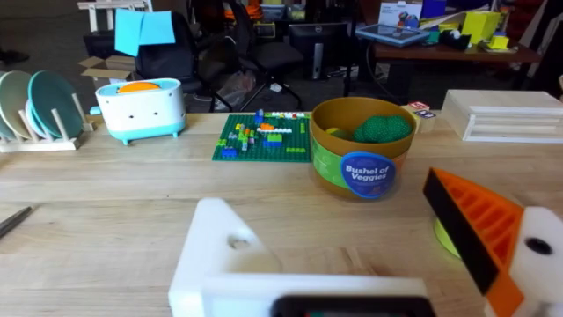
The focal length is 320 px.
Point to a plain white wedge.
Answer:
(221, 256)

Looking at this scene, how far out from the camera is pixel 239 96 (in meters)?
2.727

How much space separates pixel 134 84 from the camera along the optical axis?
0.566m

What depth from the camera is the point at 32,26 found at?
4791 mm

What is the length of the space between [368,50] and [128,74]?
173.4 cm

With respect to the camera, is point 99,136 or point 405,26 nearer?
point 99,136

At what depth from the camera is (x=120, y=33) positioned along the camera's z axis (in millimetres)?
1811

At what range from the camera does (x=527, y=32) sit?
2762 mm

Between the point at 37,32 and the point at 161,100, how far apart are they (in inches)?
210.55

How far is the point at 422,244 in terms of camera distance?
0.387 metres

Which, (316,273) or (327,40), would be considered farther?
(327,40)

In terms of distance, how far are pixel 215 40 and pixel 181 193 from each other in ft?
8.584

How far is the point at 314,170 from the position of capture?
51.5 cm

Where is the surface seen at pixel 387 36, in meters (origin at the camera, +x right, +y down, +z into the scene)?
(0.509, -0.588, 1.506)

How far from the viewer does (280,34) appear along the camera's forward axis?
334.8 cm

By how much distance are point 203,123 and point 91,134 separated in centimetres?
21.0

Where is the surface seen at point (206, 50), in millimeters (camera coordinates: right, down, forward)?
(-665, -1014, 2925)

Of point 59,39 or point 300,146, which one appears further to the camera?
point 59,39
